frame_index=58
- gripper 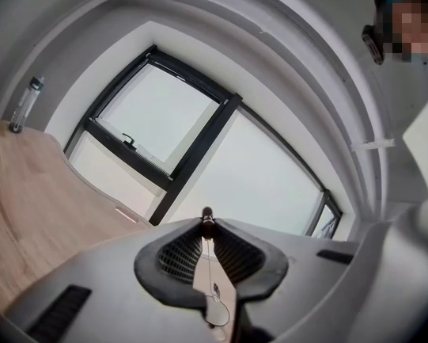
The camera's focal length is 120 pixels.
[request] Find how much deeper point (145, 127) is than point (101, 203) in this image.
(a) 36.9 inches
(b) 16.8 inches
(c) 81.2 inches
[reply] (b)
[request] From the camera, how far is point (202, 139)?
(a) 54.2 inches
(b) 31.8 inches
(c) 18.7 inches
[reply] (b)
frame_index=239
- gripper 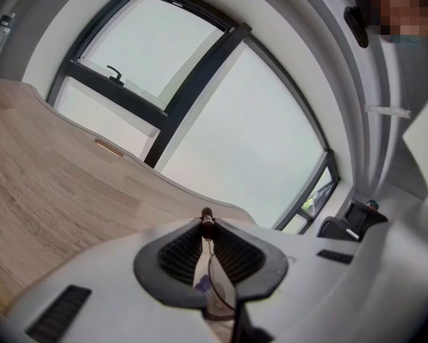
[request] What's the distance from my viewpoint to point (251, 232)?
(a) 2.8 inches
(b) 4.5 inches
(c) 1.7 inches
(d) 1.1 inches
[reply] (a)
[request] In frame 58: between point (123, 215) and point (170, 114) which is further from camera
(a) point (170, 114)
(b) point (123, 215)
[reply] (a)
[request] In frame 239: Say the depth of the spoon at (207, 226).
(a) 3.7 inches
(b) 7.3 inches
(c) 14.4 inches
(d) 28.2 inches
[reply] (a)
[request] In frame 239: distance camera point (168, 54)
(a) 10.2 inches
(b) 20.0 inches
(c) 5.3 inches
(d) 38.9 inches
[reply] (b)
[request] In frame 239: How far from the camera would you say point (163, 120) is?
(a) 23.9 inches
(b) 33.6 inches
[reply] (a)
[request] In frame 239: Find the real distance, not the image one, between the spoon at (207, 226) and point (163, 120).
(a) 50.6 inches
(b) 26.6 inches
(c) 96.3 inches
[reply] (b)
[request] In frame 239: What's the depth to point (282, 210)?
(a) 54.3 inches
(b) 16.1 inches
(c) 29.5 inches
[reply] (a)
